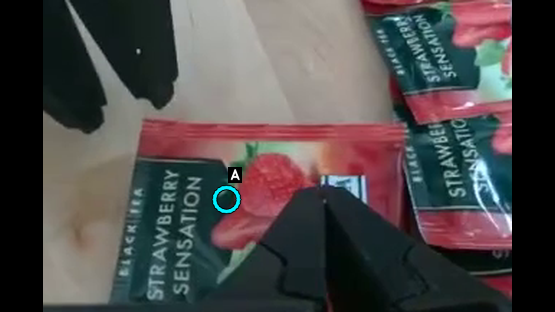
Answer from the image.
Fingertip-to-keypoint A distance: 29 millimetres.
